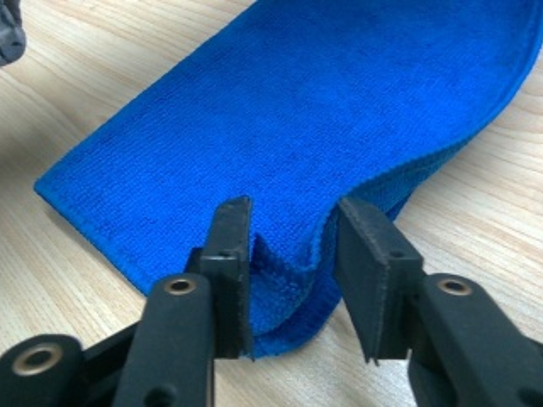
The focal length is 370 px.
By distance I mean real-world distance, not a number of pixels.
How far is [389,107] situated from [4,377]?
0.548 feet

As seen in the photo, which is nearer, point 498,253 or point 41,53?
point 498,253

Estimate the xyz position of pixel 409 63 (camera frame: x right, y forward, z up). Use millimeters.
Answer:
(69, 184, 70)

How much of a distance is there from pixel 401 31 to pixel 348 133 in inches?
2.90

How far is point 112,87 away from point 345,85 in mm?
139

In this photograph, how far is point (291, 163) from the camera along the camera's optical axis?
163 mm

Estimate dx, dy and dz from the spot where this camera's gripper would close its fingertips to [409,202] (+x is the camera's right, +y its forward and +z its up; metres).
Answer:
(0.048, 0.032, 0.007)

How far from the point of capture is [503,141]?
0.513 ft

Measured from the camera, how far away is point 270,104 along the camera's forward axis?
7.17 inches

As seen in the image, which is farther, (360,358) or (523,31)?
(523,31)

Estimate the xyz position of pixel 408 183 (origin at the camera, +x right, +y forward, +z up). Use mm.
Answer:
(51, 139, 7)

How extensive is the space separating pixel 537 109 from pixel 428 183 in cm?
6.3

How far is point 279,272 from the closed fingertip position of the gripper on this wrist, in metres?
0.016

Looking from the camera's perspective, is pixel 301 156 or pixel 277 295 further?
pixel 301 156

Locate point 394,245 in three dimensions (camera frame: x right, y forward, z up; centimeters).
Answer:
(2.5, 7.5, -0.8)

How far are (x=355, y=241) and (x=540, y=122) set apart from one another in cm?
12.9

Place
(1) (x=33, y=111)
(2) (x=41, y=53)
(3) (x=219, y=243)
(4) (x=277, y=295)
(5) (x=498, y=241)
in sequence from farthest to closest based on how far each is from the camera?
1. (2) (x=41, y=53)
2. (1) (x=33, y=111)
3. (5) (x=498, y=241)
4. (4) (x=277, y=295)
5. (3) (x=219, y=243)

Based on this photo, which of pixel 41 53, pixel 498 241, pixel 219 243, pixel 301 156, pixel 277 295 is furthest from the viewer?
pixel 41 53

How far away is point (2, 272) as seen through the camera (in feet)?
0.526

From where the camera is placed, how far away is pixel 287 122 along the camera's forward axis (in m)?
0.175

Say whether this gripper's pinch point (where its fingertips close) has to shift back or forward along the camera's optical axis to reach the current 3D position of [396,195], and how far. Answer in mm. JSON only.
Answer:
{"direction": "forward", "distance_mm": 22}

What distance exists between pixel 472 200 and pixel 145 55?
20.5 cm

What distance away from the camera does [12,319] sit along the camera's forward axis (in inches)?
5.79

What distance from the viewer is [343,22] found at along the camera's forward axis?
0.670 feet

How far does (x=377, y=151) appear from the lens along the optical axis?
15.7cm

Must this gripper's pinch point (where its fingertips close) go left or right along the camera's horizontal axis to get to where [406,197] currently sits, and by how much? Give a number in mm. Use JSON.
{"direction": "right", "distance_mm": 45}

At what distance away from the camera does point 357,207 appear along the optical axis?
93 millimetres
